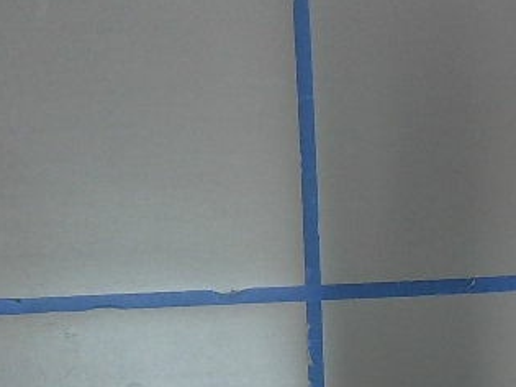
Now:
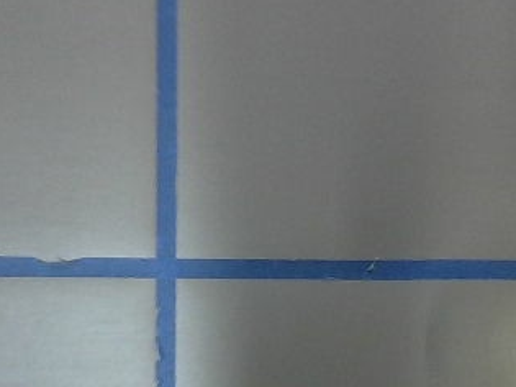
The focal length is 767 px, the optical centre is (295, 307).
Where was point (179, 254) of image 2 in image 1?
[323, 282]
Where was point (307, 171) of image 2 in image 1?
[419, 212]
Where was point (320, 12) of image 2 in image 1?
[425, 92]
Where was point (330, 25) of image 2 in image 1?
[432, 101]
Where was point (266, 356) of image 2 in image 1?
[393, 357]
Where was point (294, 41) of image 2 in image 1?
[405, 115]
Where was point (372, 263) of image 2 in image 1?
[473, 280]
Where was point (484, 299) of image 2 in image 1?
out of view
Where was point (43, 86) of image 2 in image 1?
[217, 160]
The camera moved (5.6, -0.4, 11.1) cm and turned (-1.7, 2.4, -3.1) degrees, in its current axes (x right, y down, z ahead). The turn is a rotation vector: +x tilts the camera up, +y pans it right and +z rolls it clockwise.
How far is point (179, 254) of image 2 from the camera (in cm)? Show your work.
Same point in image 1: (323, 282)
Lens distortion: small
Corrected for the turn = (323, 282) rotated by (1.7, -2.4, 3.1) degrees = (293, 260)
Parallax in x = 293 − 179 = 114 px
Pixels from centre = 293 − 295 = -2 px
Depth = (focal length × move right − pixels from centre × move ahead) / parallax = (767 × 5.6 − (-2) × 11.1) / 114 = (4295.2 − (-22.2)) / 114 = 4317.4 / 114 = 37.9 cm
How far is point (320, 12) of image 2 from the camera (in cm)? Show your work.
Same point in image 1: (425, 92)
Lens distortion: small
Corrected for the turn = (425, 92) rotated by (1.7, -2.4, 3.1) degrees = (405, 75)
Parallax in x = 405 − 320 = 85 px
Pixels from centre = 405 − 295 = 110 px
Depth = (focal length × move right − pixels from centre × move ahead) / parallax = (767 × 5.6 − 110 × 11.1) / 85 = (4295.2 − 1221) / 85 = 3074.2 / 85 = 36.2 cm
